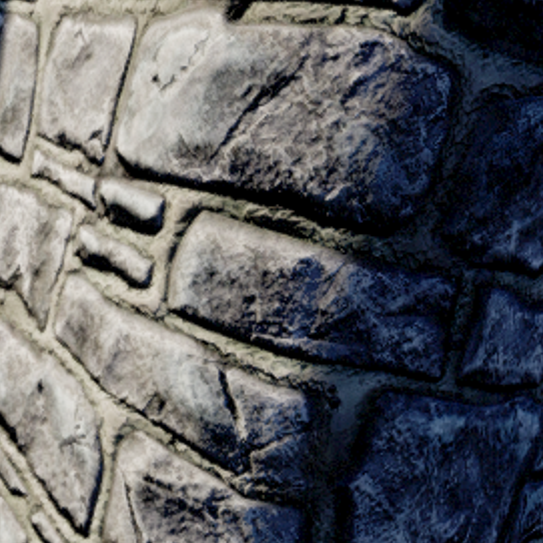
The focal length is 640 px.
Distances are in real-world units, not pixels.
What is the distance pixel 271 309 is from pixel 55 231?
878 mm

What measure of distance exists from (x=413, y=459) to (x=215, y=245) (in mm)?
748

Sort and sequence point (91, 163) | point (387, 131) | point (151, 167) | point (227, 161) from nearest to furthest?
point (387, 131), point (227, 161), point (151, 167), point (91, 163)

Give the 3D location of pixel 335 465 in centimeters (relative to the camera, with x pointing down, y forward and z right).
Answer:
(48, 163, 15)

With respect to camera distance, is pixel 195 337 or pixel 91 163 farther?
pixel 91 163

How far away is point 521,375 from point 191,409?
945 mm

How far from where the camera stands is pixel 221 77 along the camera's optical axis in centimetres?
150

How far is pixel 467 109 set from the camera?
4.82ft

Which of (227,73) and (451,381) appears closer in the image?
(227,73)

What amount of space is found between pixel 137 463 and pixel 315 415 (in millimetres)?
509

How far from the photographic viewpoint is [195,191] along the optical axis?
5.10 ft

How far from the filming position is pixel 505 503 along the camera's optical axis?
7.16 ft

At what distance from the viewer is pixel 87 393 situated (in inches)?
70.4

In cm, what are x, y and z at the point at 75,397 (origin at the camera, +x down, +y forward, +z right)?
(38, 184, -59)

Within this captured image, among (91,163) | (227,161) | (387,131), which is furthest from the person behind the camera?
(91,163)

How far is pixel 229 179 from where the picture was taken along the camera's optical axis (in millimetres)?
1517

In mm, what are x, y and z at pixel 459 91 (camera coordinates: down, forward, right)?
(-386, 1452, 389)

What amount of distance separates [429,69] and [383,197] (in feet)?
0.92

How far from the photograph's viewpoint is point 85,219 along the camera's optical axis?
185cm

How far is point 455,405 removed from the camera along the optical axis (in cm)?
173

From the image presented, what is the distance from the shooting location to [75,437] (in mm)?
1826

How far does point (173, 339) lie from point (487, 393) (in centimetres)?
86

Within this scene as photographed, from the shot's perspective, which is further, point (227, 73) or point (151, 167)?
point (151, 167)
